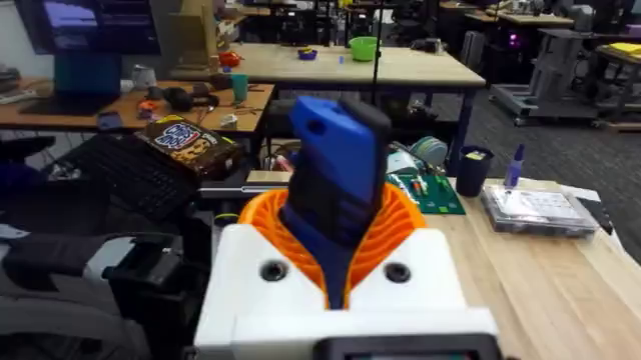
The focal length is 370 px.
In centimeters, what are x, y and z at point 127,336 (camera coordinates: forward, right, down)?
(37.2, -20.1, 16.5)

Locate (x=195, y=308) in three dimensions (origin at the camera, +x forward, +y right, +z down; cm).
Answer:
(35.4, -12.5, 13.0)

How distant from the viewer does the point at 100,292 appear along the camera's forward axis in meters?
0.35

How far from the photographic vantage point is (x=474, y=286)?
0.59 meters

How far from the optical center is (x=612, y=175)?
2.49 meters

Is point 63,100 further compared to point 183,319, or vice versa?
point 63,100

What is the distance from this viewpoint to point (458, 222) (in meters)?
0.74

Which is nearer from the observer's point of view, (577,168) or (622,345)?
(622,345)

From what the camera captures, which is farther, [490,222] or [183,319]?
[490,222]

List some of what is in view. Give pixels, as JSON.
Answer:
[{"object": "screwdriver", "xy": [336, 171]}]

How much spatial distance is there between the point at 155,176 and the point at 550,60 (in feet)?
12.21

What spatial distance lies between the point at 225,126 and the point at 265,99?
377 mm

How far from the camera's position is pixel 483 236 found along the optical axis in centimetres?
70.3

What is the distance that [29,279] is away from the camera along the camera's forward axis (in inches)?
13.99

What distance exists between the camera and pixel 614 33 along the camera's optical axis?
3.34 metres

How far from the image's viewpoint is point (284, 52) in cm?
242.2

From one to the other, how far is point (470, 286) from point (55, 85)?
1.85 m

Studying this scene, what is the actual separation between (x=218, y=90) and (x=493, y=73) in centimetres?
335.7
